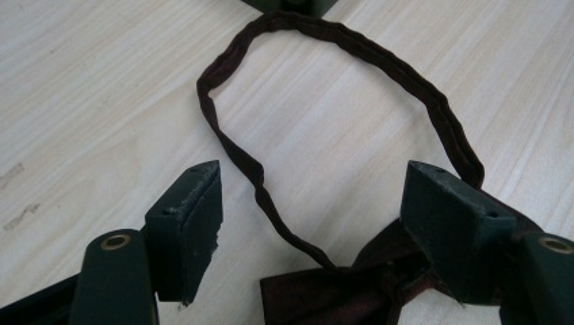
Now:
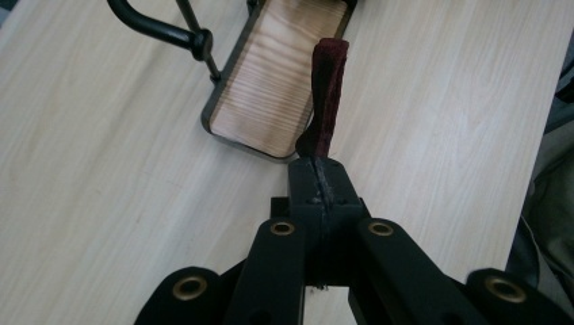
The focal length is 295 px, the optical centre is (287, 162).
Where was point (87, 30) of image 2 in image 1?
out of view
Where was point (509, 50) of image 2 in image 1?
out of view
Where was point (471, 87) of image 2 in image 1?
out of view
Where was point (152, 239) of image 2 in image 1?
[59, 78]
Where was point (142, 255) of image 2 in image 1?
[34, 96]
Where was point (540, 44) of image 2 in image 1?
out of view
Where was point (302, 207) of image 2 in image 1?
on the gripper
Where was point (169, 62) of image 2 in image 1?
out of view
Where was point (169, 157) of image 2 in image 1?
out of view
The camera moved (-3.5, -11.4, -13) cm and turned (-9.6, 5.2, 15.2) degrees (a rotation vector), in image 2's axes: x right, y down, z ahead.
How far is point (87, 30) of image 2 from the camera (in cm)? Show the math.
Same point in image 1: out of view, so can't triangulate
Estimated depth: about 33.1 cm
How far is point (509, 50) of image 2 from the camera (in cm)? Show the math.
Same point in image 1: out of view, so can't triangulate
Estimated depth: about 31.9 cm
